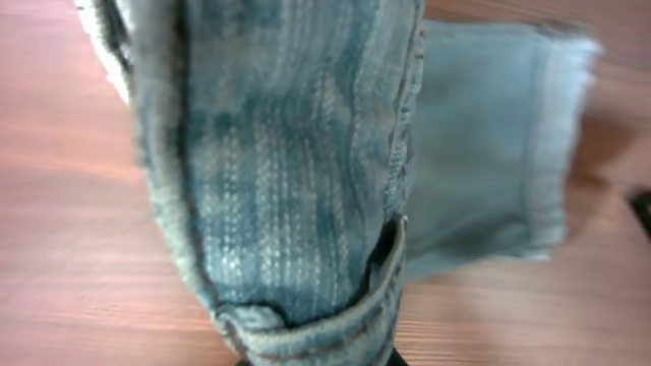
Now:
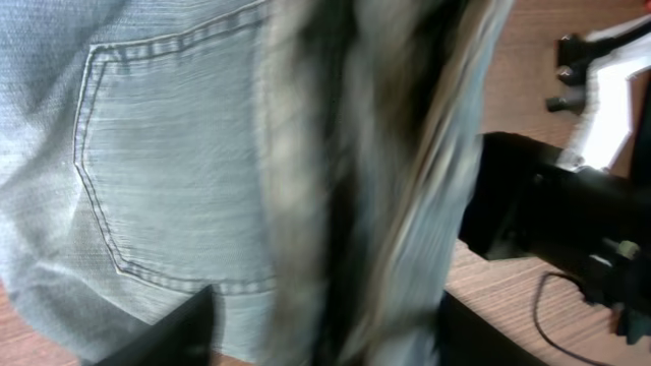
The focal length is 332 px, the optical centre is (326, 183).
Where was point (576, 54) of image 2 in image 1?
moved
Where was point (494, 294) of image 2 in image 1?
[607, 333]
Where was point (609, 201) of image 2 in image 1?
moved
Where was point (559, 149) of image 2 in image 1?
out of view
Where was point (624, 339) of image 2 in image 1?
out of view
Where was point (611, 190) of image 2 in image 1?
moved
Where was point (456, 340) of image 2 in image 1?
on the gripper
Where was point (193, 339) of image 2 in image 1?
on the gripper
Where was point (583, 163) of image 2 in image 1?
out of view
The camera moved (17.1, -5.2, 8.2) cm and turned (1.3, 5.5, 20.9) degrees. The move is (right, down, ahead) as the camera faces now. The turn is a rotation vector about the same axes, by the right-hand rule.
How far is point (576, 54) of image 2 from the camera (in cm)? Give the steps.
Match in image 1: it moved, so can't triangulate
Depth by eye ~ 17.2 cm
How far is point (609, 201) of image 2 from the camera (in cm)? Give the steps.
Match in image 1: it moved, so can't triangulate
Depth by eye ~ 14.7 cm
